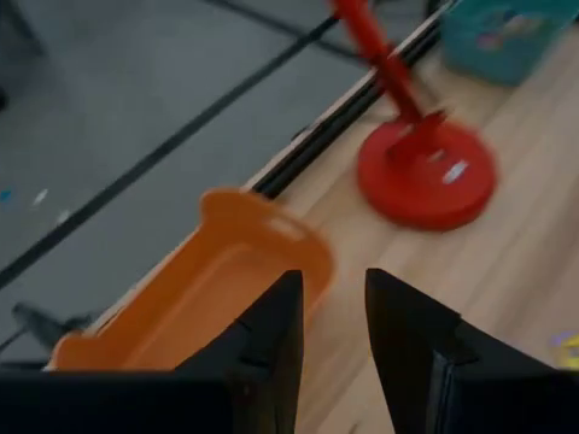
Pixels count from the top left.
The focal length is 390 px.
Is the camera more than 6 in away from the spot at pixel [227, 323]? yes
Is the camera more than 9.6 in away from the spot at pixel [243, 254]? yes
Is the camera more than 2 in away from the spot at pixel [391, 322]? yes
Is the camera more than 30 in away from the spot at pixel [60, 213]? yes
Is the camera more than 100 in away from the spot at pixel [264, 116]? no
